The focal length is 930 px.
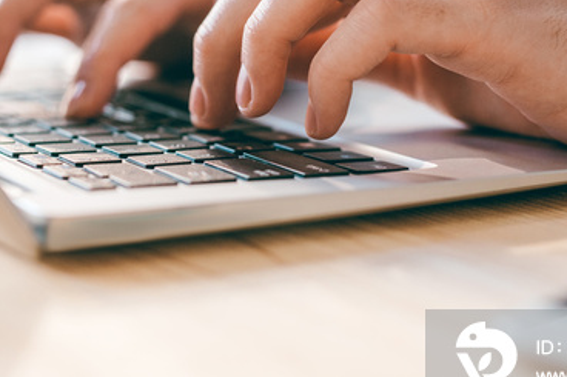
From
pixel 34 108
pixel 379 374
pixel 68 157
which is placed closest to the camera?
pixel 379 374

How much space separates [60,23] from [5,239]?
525mm

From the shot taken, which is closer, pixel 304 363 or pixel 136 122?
pixel 304 363

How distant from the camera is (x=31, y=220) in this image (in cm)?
29

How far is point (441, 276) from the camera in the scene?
310 millimetres

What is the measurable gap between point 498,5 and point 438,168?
0.28 feet

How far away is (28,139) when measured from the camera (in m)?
0.42

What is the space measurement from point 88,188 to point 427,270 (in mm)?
118

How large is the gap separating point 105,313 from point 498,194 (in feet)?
0.64

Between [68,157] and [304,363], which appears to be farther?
[68,157]

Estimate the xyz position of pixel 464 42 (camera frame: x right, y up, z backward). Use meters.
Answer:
(0.08, 0.06, -0.42)

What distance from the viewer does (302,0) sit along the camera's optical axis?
413 millimetres

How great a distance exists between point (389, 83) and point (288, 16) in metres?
0.15

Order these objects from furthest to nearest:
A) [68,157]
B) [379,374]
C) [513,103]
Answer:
[513,103] → [68,157] → [379,374]

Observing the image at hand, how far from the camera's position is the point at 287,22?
42 centimetres

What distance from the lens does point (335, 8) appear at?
473mm

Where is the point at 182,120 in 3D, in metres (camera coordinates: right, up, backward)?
(-0.06, 0.04, -0.51)

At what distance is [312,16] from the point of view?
42 cm

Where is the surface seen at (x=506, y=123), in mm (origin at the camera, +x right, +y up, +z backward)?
(114, 34, -493)

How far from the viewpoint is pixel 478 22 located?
16.4 inches

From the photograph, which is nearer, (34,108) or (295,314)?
(295,314)

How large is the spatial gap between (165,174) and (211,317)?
9 cm

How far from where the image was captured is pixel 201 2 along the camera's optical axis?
2.14ft
